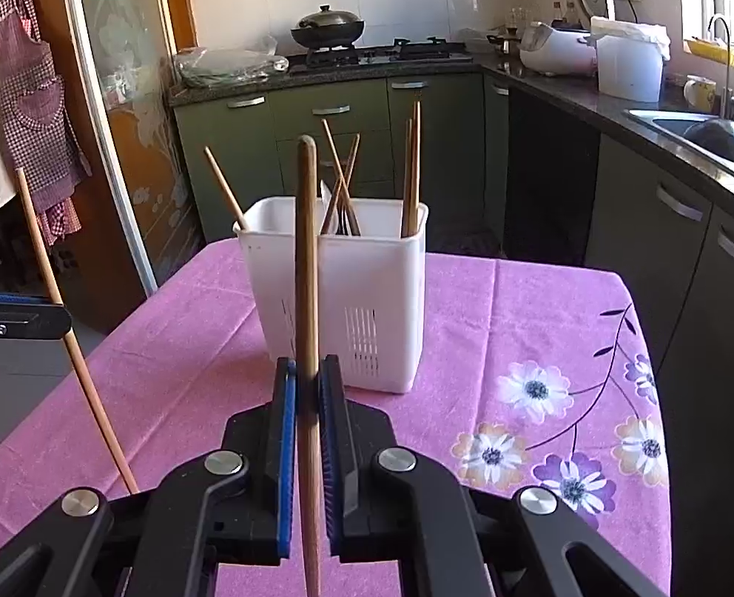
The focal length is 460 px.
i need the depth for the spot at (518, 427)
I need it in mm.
354
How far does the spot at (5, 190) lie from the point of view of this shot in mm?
1027
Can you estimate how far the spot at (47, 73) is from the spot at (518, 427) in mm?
1411
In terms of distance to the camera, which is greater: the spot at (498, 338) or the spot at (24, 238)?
spot at (24, 238)
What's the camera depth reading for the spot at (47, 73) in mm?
956
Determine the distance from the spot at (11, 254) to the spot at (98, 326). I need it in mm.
893
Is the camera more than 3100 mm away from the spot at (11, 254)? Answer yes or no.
no
